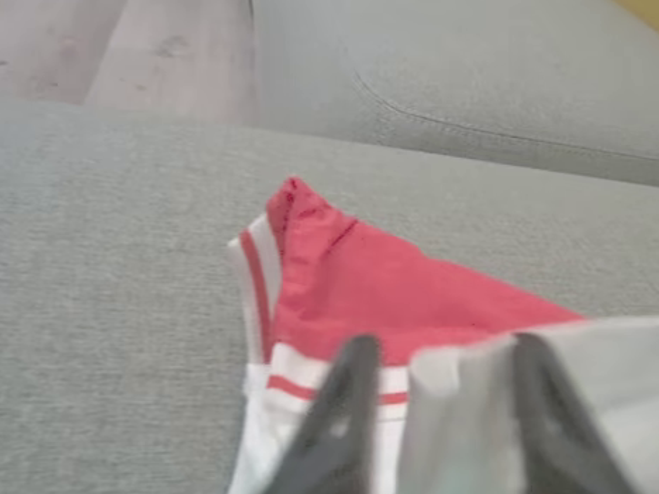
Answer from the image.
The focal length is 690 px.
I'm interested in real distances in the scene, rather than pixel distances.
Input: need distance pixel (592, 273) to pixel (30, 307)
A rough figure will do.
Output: 21 centimeters.
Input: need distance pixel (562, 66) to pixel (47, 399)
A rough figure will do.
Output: 59 centimeters.
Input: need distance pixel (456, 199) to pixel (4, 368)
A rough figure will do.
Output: 20 centimeters.
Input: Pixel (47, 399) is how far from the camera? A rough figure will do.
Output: 19 centimeters.
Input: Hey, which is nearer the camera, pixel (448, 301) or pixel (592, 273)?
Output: Pixel (448, 301).
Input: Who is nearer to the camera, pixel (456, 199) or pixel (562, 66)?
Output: Pixel (456, 199).
